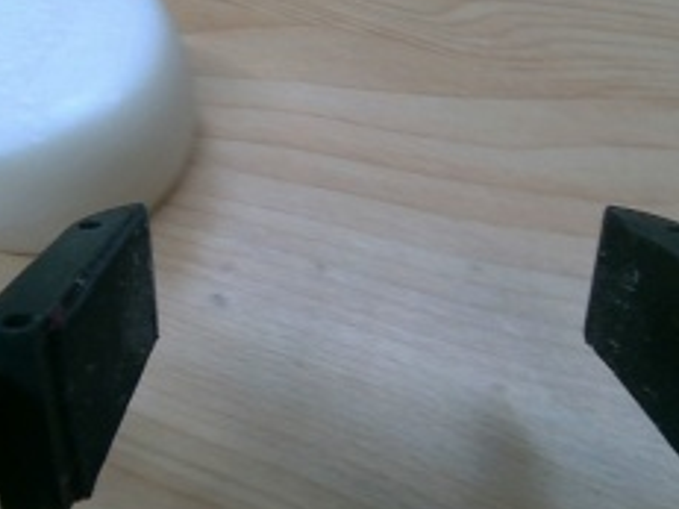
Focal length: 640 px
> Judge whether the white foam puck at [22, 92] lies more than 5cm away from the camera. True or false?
True.
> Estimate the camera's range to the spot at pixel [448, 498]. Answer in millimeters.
It's about 117mm away.
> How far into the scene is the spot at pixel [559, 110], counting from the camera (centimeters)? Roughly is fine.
I'd estimate 16cm.
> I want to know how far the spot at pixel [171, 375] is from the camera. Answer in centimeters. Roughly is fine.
That's 13cm.
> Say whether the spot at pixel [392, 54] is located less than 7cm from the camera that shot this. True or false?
False.
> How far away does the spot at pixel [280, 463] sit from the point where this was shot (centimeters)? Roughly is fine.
12cm.
